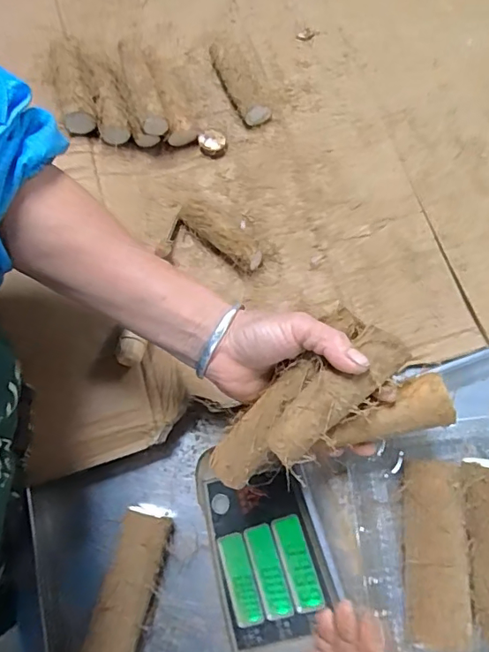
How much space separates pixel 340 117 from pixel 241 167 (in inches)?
5.81

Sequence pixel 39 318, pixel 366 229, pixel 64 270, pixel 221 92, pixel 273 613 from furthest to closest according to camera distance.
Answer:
pixel 221 92
pixel 366 229
pixel 39 318
pixel 273 613
pixel 64 270

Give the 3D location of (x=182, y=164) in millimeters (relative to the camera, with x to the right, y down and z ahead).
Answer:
(-77, -204, 614)

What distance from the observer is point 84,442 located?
49.0 centimetres

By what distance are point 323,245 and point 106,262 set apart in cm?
30.0

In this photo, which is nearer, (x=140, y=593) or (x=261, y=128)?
(x=140, y=593)

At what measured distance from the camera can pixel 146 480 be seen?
527 mm

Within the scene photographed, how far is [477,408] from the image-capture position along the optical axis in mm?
435

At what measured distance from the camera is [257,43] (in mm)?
660

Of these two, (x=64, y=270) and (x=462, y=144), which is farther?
(x=462, y=144)

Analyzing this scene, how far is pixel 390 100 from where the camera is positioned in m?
0.61

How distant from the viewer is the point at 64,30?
659 mm

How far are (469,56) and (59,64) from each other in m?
0.53

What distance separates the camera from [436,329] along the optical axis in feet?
1.81

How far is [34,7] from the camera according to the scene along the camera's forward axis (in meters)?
0.66

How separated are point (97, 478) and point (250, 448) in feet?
0.77

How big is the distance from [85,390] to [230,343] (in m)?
0.21

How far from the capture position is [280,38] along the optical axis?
2.187 ft

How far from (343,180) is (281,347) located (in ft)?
1.07

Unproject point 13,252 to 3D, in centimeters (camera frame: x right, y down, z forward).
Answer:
(-15.8, -5.2, 35.2)

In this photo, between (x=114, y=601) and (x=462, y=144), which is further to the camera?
(x=462, y=144)

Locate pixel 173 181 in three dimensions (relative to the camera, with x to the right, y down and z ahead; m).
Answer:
(-0.087, -0.180, 0.606)

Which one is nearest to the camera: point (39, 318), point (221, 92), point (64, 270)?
point (64, 270)
